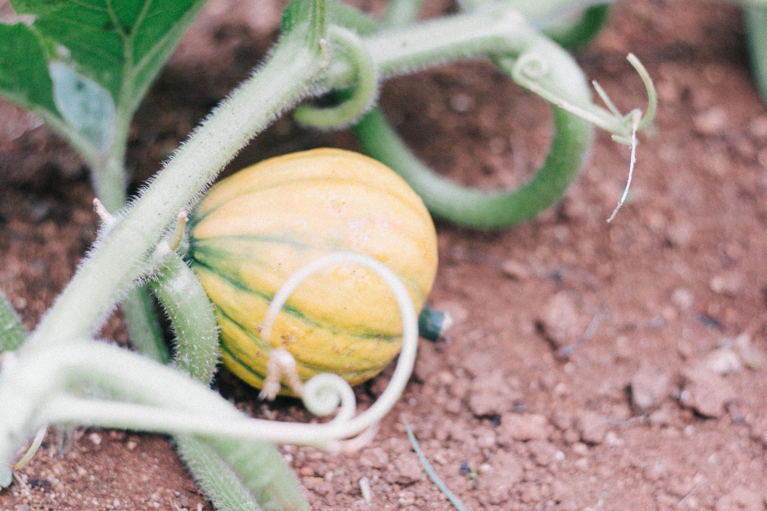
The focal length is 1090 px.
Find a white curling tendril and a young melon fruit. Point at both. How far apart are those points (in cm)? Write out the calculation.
White curling tendril: at (187, 393), depth ≈ 28.6 cm
Young melon fruit: at (298, 236), depth ≈ 35.8 cm
Gap across the image ≈ 4.9 cm
Depth gap = 35.8 - 28.6 = 7.2 cm
Straight-line distance = √(gap across the image² + depth gap²) = √(4.9² + 7.2²) = 8.7 cm
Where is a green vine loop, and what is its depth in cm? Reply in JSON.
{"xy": [471, 198], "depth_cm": 45.7}
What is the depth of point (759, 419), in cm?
40.0
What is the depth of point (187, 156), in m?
0.350
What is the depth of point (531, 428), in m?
0.395
